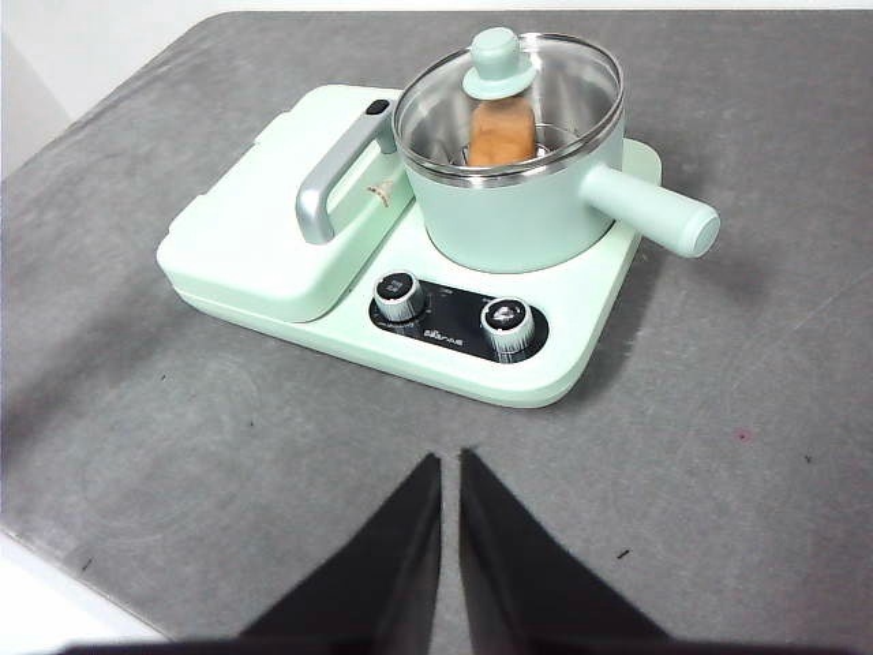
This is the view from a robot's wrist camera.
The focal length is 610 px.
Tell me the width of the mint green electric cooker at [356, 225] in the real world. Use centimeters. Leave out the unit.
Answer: 28.4
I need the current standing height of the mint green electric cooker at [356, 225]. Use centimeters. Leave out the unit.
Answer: 17.7
